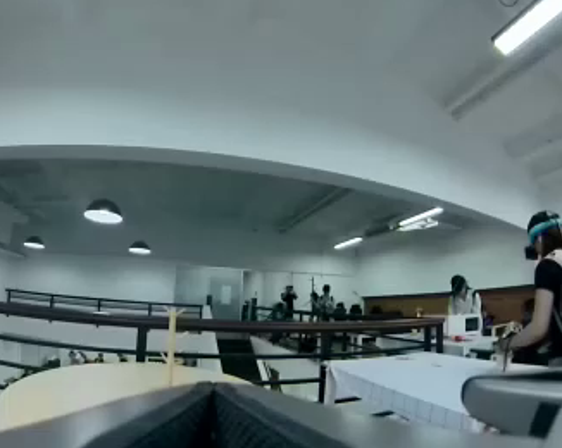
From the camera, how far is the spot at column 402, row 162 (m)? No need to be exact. 2.40 metres
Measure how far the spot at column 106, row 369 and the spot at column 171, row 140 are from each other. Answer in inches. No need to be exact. 57 inches
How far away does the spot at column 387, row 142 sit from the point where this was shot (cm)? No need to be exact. 239 centimetres
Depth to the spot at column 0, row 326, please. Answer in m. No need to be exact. 3.79 metres
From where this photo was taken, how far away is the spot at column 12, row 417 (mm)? 325 millimetres
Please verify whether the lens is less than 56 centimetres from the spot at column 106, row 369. No
